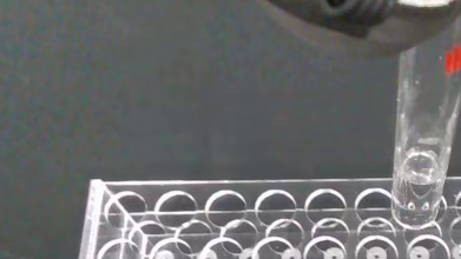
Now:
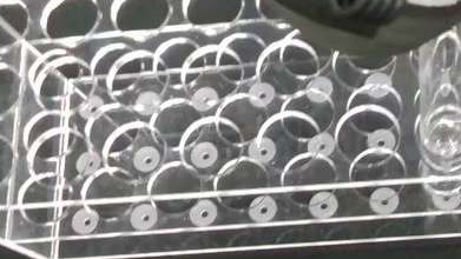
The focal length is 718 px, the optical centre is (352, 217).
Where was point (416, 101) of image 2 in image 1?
out of view
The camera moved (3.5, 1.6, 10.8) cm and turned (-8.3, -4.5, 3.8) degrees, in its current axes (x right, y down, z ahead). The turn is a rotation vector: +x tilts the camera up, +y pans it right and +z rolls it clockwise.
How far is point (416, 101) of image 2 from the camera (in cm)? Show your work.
In image 1: out of view, so can't triangulate
Estimated depth ≈ 28.7 cm
